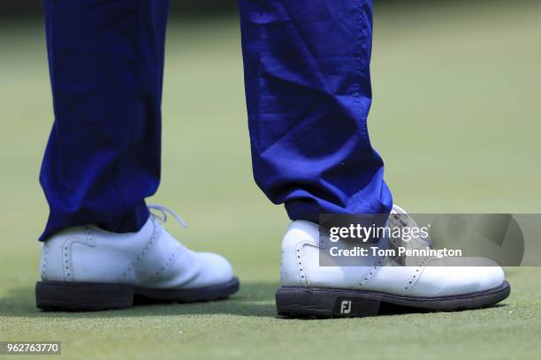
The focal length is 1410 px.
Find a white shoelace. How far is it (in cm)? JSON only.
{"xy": [164, 213], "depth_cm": 221.4}
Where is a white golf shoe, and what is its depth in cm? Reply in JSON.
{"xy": [378, 281], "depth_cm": 178.8}
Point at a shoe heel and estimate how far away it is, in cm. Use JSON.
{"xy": [323, 303], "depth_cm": 175.9}
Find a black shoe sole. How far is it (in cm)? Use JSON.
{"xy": [375, 301], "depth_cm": 178.9}
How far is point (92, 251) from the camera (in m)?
1.980
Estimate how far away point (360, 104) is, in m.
1.760
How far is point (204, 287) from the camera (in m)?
2.116
